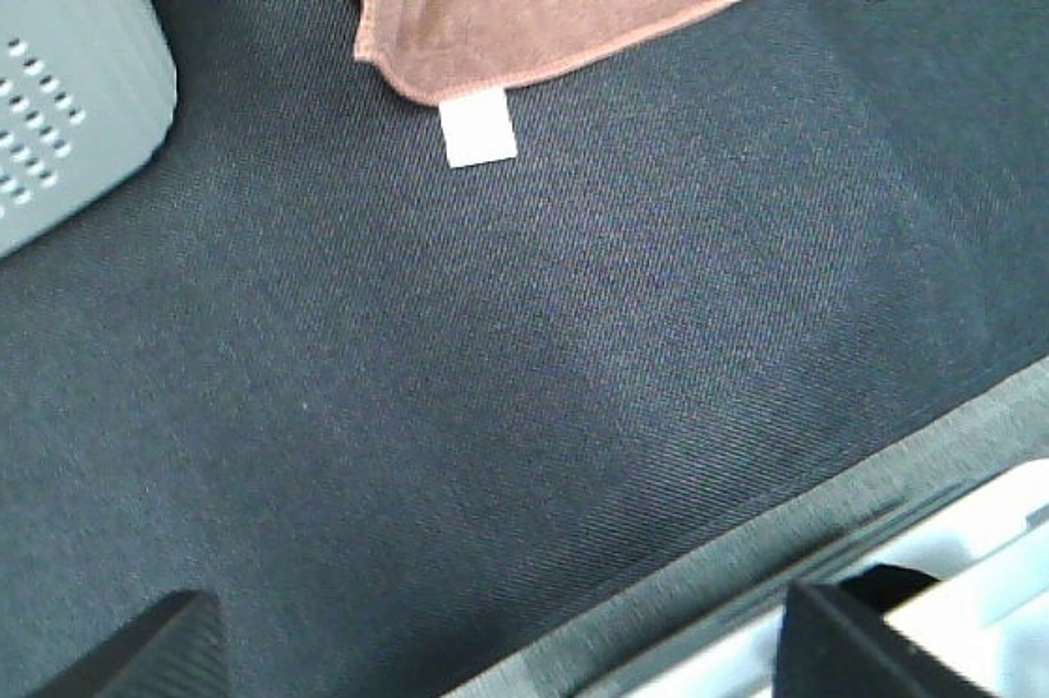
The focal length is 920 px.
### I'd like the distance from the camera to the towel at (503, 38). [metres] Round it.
0.36 m

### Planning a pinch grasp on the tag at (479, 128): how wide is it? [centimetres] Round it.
3 cm

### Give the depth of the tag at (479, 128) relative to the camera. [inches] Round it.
14 in

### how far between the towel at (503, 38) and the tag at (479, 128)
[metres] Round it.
0.04 m

